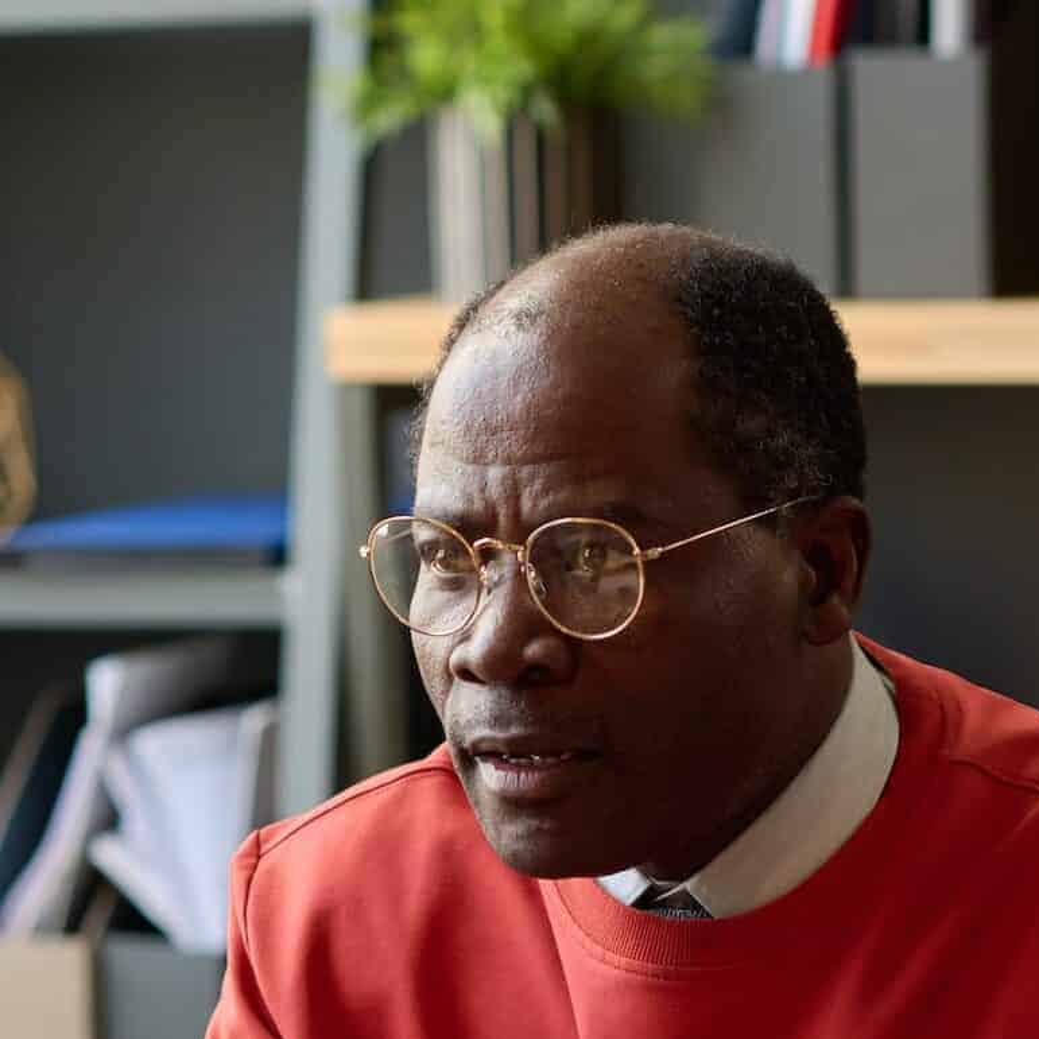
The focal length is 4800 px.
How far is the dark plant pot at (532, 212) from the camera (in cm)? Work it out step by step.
Endpoints: (461, 111), (461, 303)
Real span ≈ 15.6 cm
Span in the image = 303 − 111 = 192 px
Depth = focal length × real span ÷ span in the image = 4800 × 15.6 ÷ 192 = 390.0 cm
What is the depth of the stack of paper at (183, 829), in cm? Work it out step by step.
Endpoints: (259, 702), (207, 956)
Real span ≈ 23.0 cm
Span in the image = √((259 − 207)² + (956 − 702)²) = 259 px
Depth = focal length × real span ÷ span in the image = 4800 × 23.0 ÷ 259 = 426.3 cm
